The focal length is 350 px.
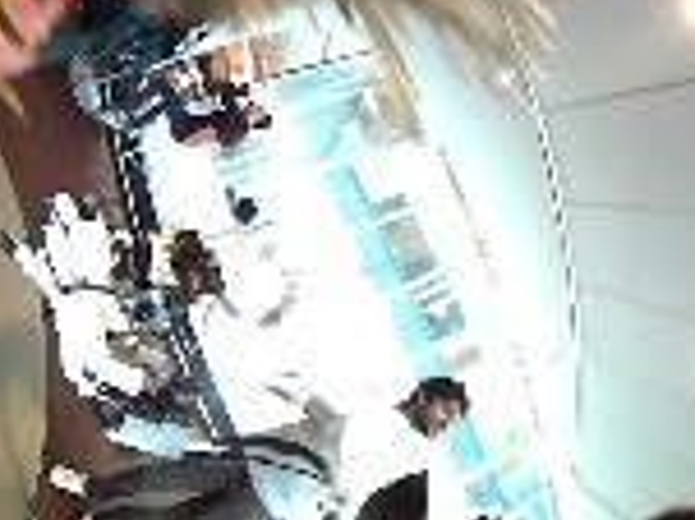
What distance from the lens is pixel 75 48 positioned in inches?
63.82

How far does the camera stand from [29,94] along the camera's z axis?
1.533 m

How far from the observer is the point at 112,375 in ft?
0.798

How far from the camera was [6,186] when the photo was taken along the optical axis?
506mm

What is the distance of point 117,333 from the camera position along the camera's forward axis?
0.959 ft

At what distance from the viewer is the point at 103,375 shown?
0.784ft

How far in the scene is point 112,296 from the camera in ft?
0.920

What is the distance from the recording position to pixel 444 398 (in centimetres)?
129.6

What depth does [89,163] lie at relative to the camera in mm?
2327
